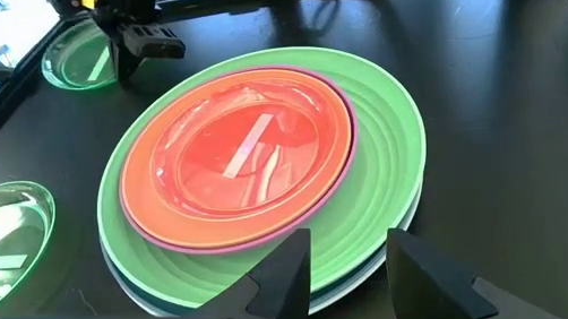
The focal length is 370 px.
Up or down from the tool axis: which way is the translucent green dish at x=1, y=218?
down
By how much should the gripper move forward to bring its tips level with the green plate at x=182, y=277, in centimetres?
10.9 cm
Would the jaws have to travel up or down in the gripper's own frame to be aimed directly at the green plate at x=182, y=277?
down
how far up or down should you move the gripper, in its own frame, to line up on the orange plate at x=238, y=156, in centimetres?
down 3.2 cm
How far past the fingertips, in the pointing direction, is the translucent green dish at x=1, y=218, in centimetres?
21.7 cm
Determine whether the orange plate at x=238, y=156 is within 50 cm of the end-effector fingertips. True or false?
true
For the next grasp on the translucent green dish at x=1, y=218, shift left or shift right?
left
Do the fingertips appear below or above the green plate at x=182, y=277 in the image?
above
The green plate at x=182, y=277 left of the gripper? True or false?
true
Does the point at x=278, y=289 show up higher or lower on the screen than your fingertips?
lower
